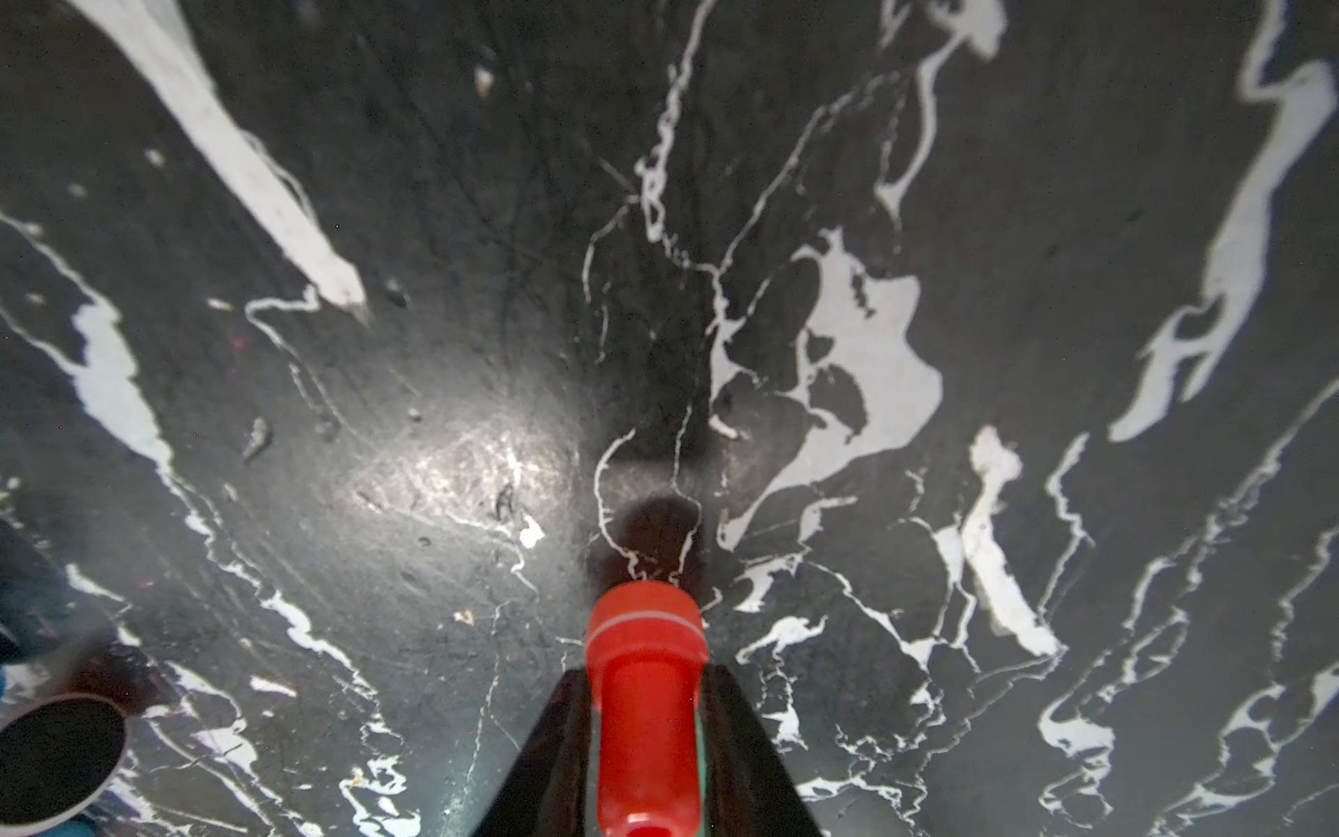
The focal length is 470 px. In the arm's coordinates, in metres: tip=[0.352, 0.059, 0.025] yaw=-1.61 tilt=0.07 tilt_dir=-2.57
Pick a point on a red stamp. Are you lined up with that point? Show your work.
Red stamp: at (646, 631)
Going straight down, the gripper lands at: (653, 691)
Error right in the image ≈ -0.002 m
Error up in the image ≈ 0.014 m
Image right, in the arm's axes = (cos(yaw), sin(yaw)) = (cos(-1.61), sin(-1.61)) = (-0.039, -0.999)
Image up, in the arm's axes = (-sin(yaw), cos(yaw)) = (0.999, -0.039)
Move = error right × image right + error up × image up = -0.002 × (-0.039, -0.999) + 0.014 × (0.999, -0.039) = (0.014, 0.001) m
Goal = tip + move = (0.352, 0.059) + (0.014, 0.001) = (0.366, 0.060) m
Distance to move = √(0.014² + 0.001²) = 0.014 m
Lined up (within 0.02 m)? 0.014 < 0.02, so yes
